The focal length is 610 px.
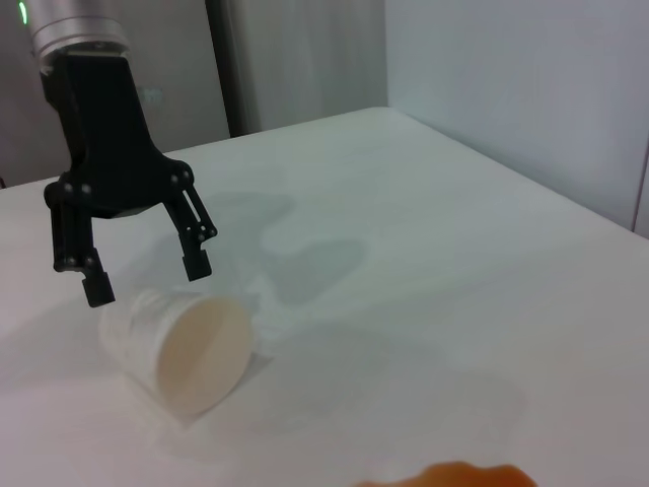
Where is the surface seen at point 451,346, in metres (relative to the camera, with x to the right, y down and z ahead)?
(0.083, 0.069, 0.422)

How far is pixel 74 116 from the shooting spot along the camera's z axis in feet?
1.11

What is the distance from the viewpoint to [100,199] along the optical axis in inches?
13.47

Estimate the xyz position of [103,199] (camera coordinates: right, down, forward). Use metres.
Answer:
(-0.126, -0.026, 0.343)

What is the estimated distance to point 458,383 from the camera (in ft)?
1.29

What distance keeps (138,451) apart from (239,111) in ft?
6.24

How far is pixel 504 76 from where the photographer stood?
644 mm

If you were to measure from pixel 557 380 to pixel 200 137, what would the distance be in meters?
1.92

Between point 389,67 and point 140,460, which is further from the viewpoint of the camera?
point 389,67

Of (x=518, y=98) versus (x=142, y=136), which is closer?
(x=142, y=136)

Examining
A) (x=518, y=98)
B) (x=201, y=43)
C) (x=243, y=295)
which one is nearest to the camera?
(x=243, y=295)

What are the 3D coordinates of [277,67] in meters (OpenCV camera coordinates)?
(-0.145, -0.477, 1.650)

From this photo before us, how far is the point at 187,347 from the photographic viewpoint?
37.1cm

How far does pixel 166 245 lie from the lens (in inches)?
22.45

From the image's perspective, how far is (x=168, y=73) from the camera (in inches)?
78.67

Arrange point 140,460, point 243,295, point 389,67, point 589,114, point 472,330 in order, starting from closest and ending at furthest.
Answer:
point 140,460
point 472,330
point 243,295
point 589,114
point 389,67

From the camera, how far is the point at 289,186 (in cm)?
66.6

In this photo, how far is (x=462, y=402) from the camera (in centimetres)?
37.8

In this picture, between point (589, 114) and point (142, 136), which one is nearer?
point (142, 136)

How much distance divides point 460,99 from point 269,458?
1.657ft

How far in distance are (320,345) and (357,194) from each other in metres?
0.24

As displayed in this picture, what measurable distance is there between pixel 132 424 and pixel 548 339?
0.911 ft

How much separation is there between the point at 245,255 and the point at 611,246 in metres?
0.31
